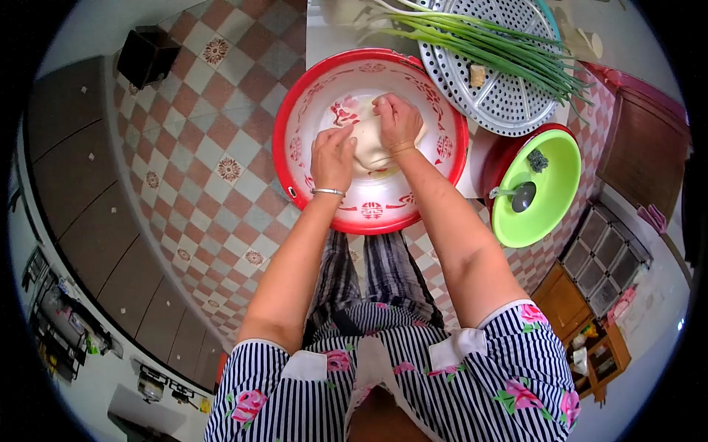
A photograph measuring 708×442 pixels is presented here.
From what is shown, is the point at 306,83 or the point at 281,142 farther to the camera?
the point at 281,142

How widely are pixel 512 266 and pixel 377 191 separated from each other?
187.5 cm

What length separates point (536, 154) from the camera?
44.2cm

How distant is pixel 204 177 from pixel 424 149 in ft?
3.512

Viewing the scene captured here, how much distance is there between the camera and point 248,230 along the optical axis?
1181 mm

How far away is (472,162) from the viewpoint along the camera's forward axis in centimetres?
52.4

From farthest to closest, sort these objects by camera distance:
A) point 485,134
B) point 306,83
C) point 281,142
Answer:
point 485,134, point 281,142, point 306,83

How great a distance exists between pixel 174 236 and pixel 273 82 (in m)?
1.152

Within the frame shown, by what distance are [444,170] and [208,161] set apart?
1.064 metres

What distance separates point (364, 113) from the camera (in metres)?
0.438

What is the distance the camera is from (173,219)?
3.506 feet

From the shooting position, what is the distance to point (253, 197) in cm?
107.5

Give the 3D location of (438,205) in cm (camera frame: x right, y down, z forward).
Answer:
(12.6, -0.5, 32.5)

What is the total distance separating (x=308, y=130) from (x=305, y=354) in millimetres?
402

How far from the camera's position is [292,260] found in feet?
1.035

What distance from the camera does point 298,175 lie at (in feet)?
1.414

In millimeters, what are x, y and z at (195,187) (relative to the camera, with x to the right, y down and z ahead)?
(-860, -118, 1000)

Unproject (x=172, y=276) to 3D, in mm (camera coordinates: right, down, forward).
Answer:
(-1525, 563, 1382)

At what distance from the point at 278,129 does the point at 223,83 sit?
746mm

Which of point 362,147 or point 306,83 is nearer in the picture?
point 306,83

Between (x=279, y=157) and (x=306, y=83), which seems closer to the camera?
(x=306, y=83)

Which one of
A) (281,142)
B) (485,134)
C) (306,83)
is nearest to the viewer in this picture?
(306,83)

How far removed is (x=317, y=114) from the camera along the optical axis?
0.426 m
